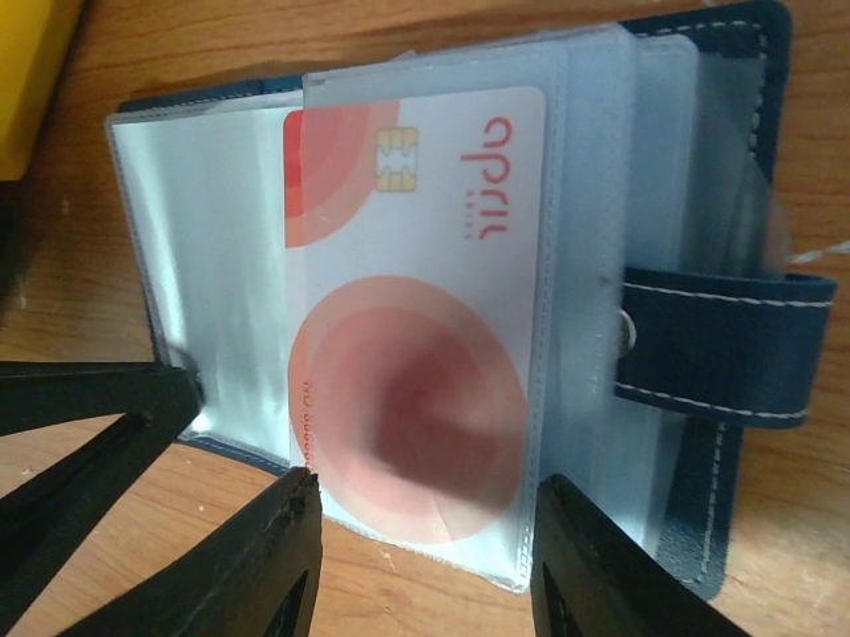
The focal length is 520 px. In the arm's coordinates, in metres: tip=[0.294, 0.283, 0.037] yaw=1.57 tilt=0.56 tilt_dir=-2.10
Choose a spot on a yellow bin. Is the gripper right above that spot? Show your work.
Yellow bin: pixel (36, 27)
Going straight down, the gripper lands at: (436, 488)
Error right in the picture: about -0.104 m
Error up in the picture: about 0.095 m
Picture right, in the arm's axes = (cos(yaw), sin(yaw)) = (cos(1.57), sin(1.57)) = (0.001, 1.000)
Picture up, in the arm's axes = (-sin(yaw), cos(yaw)) = (-1.000, 0.001)
Move = error right * picture right + error up * picture up = -0.104 * (0.001, 1.000) + 0.095 * (-1.000, 0.001) = (-0.095, -0.104) m
Goal = tip + move = (0.294, 0.283) + (-0.095, -0.104) = (0.199, 0.179) m
Distance to move = sqrt((-0.095)^2 + (-0.104)^2) = 0.141 m
Lined up (within 0.02 m)? 0.141 >= 0.02, so no
